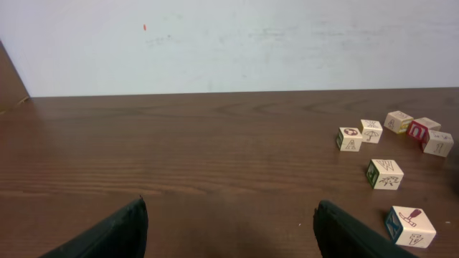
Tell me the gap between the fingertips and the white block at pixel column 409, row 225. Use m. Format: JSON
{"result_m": 0.242}
